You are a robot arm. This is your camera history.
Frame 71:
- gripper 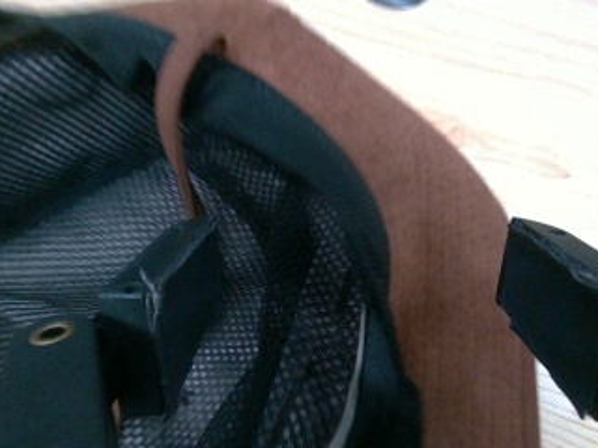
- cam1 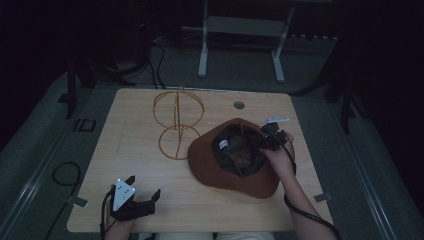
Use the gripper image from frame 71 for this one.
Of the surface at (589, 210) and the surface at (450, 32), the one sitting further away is the surface at (450, 32).
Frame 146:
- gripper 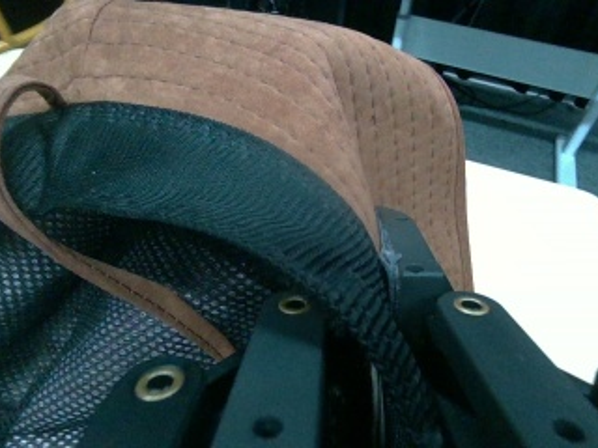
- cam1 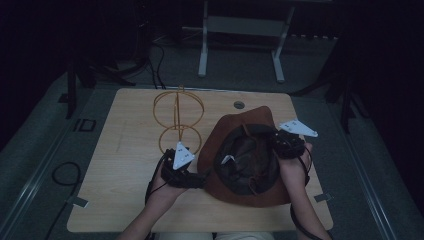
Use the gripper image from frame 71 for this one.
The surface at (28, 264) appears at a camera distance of 178 millimetres.
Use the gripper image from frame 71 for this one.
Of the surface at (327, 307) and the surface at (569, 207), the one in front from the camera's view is the surface at (327, 307).
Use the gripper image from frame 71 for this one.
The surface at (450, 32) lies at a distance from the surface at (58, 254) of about 241 millimetres.
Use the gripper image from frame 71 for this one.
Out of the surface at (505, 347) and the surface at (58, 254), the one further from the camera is the surface at (58, 254).
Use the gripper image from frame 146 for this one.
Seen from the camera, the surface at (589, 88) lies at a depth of 1421 millimetres.
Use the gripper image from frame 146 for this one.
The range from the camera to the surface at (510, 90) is 1861 millimetres.
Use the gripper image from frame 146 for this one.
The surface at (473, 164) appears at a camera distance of 470 millimetres.
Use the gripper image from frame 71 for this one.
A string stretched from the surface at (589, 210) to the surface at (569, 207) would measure 10 millimetres.
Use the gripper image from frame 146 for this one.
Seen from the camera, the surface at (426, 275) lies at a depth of 79 millimetres.
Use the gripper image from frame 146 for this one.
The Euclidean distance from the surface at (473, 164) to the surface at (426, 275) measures 439 millimetres.
